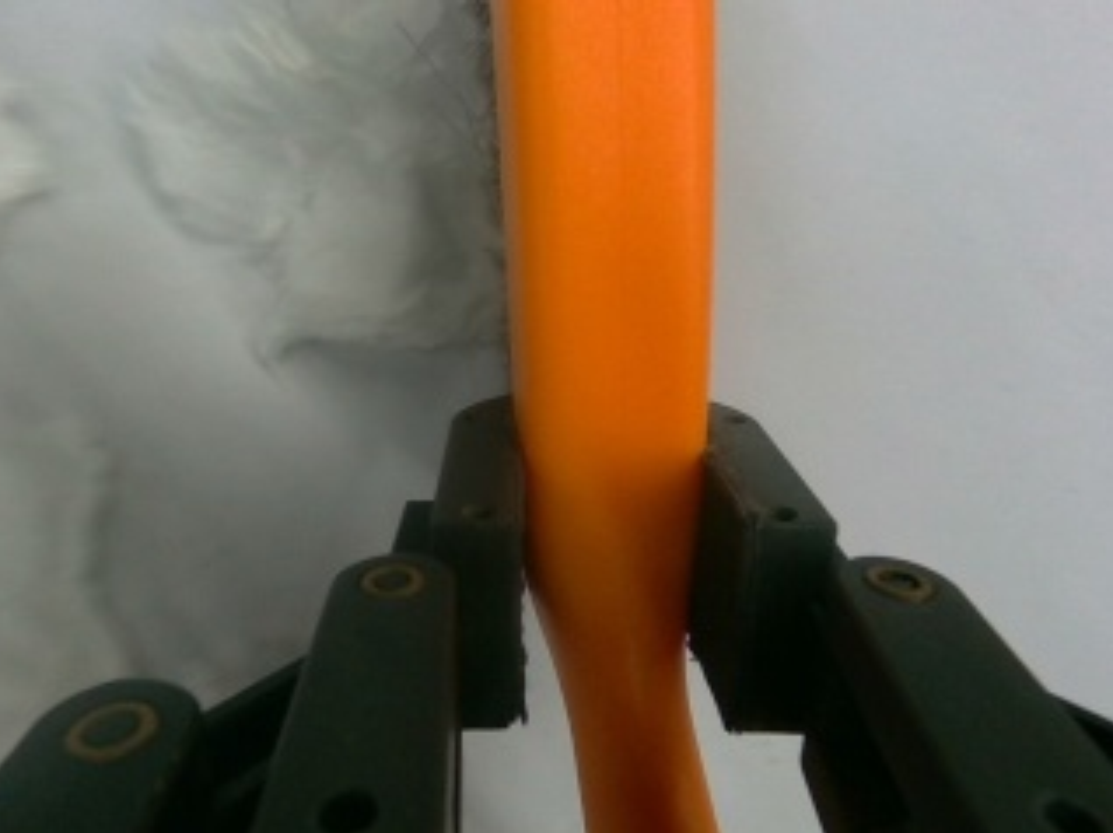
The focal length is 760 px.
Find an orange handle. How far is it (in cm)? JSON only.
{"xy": [600, 61], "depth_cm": 7.9}
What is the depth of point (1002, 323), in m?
0.187
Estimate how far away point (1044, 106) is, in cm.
18.8
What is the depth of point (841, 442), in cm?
17.6
